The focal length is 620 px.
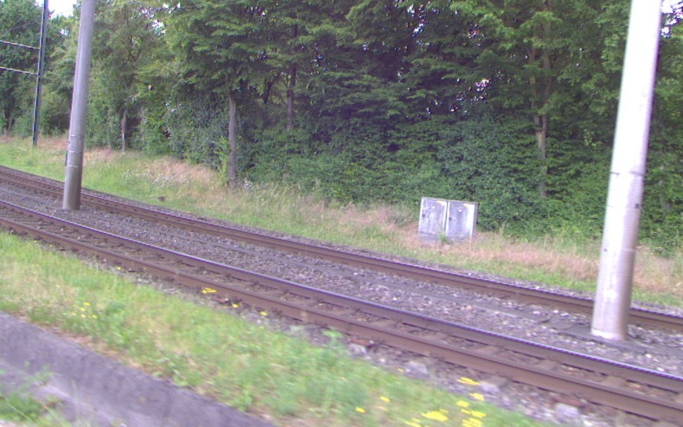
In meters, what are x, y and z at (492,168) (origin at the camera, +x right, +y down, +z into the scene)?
(4.48, -1.28, 18.25)

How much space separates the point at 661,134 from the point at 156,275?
43.0 ft

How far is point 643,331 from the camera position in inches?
329

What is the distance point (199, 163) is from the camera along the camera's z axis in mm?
28772

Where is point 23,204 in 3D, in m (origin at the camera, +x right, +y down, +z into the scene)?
(-8.94, -0.24, 17.60)

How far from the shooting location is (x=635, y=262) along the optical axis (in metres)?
7.65

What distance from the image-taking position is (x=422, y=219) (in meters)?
17.2

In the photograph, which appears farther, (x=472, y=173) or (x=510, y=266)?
(x=472, y=173)

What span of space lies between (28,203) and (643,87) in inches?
641

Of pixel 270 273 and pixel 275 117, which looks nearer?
pixel 270 273

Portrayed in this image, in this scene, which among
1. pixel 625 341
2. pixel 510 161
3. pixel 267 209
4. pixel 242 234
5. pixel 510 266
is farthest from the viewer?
pixel 267 209

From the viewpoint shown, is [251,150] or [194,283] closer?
[194,283]

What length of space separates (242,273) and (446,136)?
1105 centimetres

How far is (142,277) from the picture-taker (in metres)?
8.18

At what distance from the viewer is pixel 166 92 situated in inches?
1195

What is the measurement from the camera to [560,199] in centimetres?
1783

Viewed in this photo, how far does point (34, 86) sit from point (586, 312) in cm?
5137

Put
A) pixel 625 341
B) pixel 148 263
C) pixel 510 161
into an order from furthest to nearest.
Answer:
1. pixel 510 161
2. pixel 148 263
3. pixel 625 341

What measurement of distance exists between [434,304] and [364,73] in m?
11.7

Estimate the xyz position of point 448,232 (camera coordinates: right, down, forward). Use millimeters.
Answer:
(2920, 501, 16855)

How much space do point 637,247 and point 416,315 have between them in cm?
289

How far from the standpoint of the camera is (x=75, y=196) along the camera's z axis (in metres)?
16.7

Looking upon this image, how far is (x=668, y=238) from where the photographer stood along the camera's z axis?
15.8m
